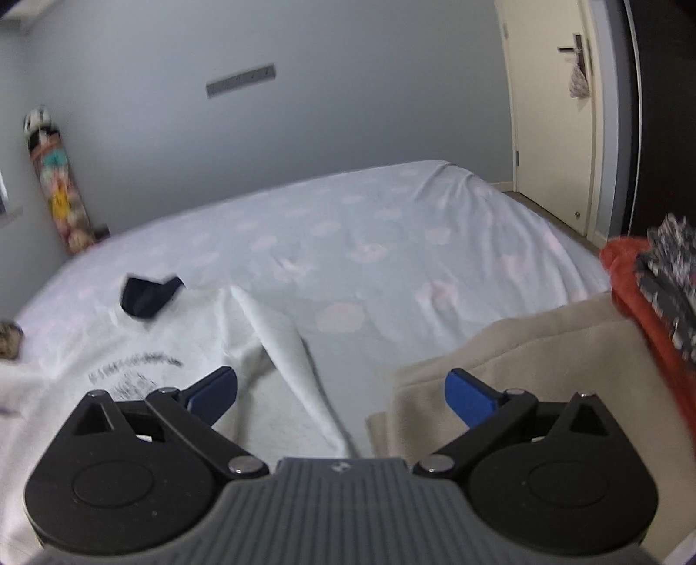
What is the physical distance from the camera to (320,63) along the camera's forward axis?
1.538 metres

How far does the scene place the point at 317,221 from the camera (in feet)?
2.629

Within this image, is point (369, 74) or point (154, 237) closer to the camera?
point (154, 237)

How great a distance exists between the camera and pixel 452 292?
0.490m

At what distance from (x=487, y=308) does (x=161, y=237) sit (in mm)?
1028

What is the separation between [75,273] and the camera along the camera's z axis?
94.4 centimetres

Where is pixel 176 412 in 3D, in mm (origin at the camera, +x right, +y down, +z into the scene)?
(-46, 31, 76)

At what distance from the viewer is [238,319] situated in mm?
470

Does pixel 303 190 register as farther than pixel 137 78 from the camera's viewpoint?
No

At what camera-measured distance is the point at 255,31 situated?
4.540 feet

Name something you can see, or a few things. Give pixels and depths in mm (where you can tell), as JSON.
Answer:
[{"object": "patterned dark fabric", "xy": [670, 278]}, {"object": "sleeve", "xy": [296, 360], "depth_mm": 363}]

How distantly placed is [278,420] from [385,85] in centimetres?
191.7

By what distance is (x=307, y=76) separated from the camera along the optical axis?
5.143ft

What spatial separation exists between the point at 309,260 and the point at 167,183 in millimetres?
1672

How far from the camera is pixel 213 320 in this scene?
51.3 centimetres

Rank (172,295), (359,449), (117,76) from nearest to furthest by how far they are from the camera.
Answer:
(359,449)
(172,295)
(117,76)

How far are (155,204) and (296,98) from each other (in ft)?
3.653

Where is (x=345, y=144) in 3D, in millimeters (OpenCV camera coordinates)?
(-25, -901, 1801)
